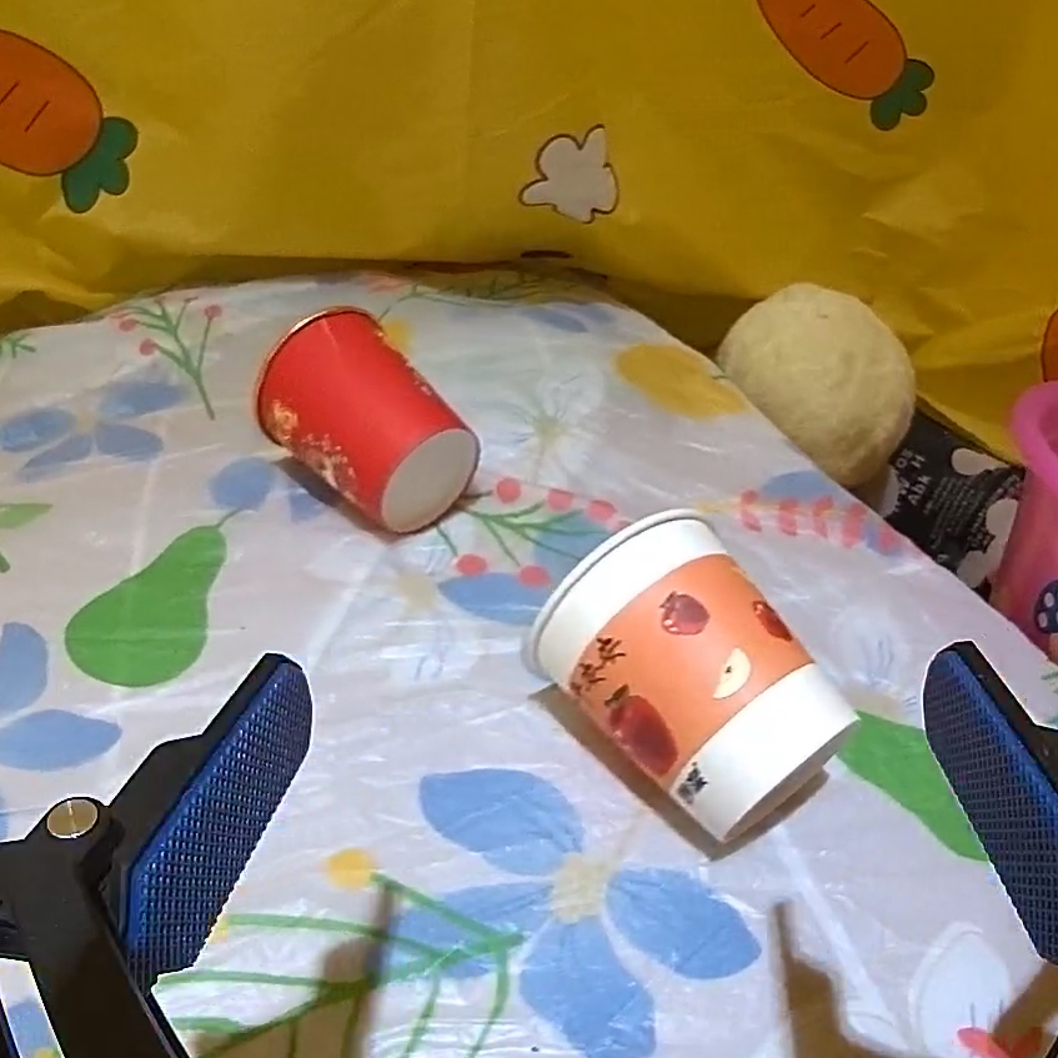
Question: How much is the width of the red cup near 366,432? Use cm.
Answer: It measures about 5.9 centimeters.

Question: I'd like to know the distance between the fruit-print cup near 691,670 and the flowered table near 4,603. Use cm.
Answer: Best guess: 26.4 centimeters.

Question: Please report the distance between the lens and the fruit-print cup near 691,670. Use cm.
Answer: The fruit-print cup near 691,670 sits about 19.3 centimeters away.

